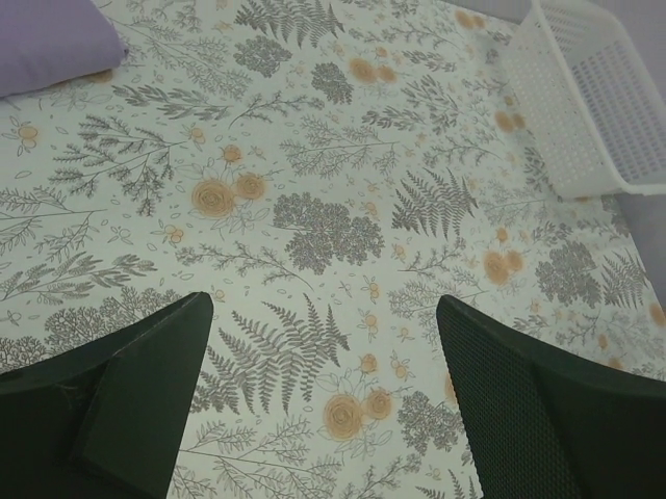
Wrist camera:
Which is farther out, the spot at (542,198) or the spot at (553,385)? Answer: the spot at (542,198)
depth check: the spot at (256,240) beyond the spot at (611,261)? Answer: no
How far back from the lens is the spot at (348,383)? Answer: approx. 15.3 inches
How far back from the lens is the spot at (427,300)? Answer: approx. 18.2 inches
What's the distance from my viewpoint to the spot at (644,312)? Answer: approx. 25.8 inches
